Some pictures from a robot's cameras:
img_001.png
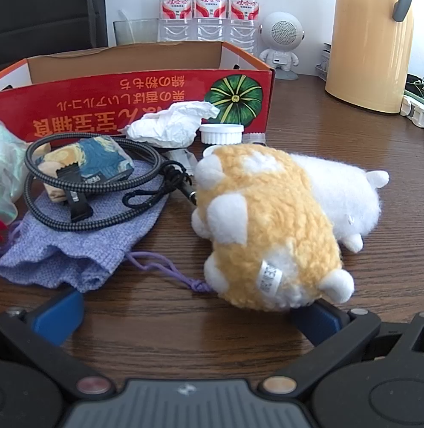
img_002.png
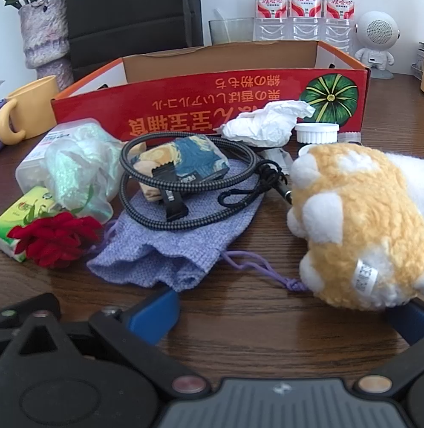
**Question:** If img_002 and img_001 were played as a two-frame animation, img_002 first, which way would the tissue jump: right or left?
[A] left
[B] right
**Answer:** [A]

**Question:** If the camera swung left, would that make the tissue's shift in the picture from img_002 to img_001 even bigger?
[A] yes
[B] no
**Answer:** [B]

